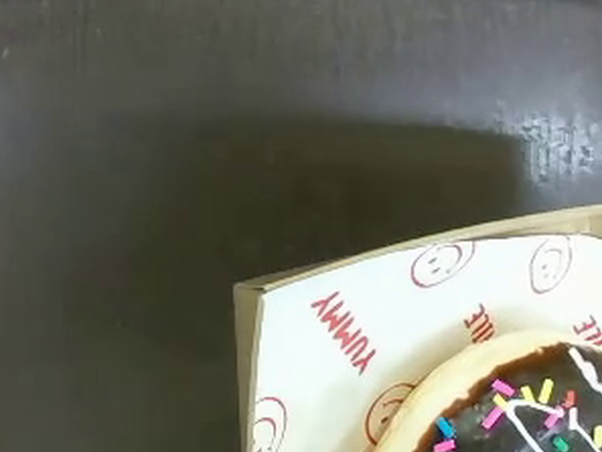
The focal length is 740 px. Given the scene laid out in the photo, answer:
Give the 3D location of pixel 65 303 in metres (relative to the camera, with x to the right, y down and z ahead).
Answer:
(-0.083, 0.026, 0.249)

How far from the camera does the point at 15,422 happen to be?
25.9 cm

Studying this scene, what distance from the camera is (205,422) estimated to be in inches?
10.28

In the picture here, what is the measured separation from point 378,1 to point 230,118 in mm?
61

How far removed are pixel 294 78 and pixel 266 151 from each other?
0.03 m

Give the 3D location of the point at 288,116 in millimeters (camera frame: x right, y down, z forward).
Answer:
(-4, -36, 237)

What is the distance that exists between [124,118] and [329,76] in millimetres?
68

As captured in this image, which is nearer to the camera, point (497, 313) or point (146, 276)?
point (497, 313)

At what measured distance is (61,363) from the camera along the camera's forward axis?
25.4 centimetres

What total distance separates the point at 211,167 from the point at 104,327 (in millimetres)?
69

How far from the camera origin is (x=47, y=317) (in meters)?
0.25

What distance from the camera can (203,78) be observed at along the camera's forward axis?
0.23 metres

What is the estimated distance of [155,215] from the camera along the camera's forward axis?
0.798 feet

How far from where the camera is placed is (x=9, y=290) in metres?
0.25

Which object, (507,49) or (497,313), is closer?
(497,313)

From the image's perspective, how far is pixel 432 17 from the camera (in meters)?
0.23

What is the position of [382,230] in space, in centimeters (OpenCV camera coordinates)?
(2.7, 0.1, 24.7)

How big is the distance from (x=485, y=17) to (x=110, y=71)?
0.12 metres

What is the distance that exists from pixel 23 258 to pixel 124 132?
0.06 metres

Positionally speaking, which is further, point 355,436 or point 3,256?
point 3,256

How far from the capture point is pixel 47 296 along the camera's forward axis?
0.25m
